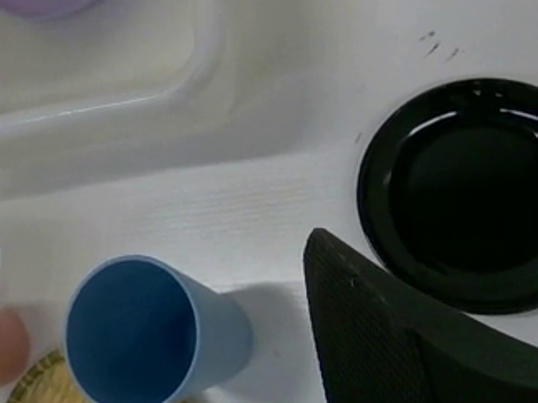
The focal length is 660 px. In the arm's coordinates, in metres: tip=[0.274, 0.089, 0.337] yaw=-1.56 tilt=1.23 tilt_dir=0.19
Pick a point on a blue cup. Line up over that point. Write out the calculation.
Blue cup: pixel (150, 337)
Going straight down, the gripper lands at: (388, 326)
Gap right in the picture ≈ -0.149 m
Gap up in the picture ≈ -0.006 m
Picture right, in the arm's axes = (cos(yaw), sin(yaw)) = (cos(-1.56), sin(-1.56)) = (0.011, -1.000)
Picture up, in the arm's axes = (-sin(yaw), cos(yaw)) = (1.000, 0.011)
Move = gap right * picture right + gap up * picture up = -0.149 * (0.011, -1.000) + (-0.006) * (1.000, 0.011) = (-0.008, 0.149) m
Goal = tip + move = (0.274, 0.089) + (-0.008, 0.149) = (0.266, 0.238) m
Length of the move = sqrt((-0.008)^2 + 0.149^2) = 0.149 m
Lined up before moving (within 0.02 m)? 0.149 >= 0.02, so no
